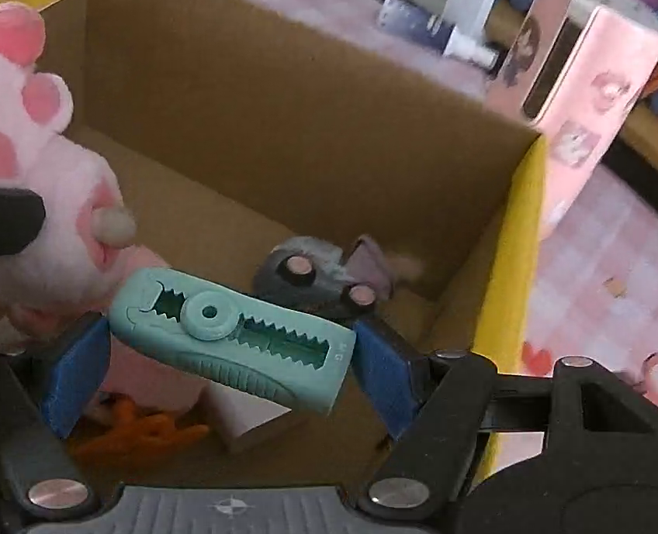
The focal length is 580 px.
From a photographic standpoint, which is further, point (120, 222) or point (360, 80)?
point (360, 80)

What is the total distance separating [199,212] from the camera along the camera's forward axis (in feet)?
1.001

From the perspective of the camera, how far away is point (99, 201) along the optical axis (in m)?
0.160

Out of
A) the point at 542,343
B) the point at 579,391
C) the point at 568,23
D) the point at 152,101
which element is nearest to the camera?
the point at 579,391

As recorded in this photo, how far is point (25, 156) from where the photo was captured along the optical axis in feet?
0.461

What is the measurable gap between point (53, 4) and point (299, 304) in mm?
183

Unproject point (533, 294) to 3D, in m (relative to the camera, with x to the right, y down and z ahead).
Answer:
(0.126, 0.020, 0.341)

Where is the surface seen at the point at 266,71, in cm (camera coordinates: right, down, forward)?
(-2.7, -8.9, 25.3)

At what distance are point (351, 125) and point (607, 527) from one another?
0.223m

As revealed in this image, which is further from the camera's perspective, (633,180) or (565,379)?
(633,180)

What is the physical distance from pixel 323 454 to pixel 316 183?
0.130 m

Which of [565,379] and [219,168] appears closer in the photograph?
[565,379]

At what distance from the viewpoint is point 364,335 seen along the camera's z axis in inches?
5.09

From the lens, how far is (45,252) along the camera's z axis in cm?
14.4

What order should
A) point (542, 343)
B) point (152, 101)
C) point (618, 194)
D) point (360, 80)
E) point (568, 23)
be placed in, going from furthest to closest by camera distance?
1. point (618, 194)
2. point (542, 343)
3. point (152, 101)
4. point (568, 23)
5. point (360, 80)

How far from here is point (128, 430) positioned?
18.2cm

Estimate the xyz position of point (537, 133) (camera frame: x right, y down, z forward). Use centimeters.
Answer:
(8.9, -5.3, 22.9)

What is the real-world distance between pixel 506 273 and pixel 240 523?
0.484ft

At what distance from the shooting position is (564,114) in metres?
0.292

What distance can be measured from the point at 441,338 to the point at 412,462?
177 mm

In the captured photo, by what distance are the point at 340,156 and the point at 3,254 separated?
0.559ft

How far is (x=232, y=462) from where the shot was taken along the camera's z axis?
225mm

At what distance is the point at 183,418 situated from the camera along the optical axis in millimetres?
207
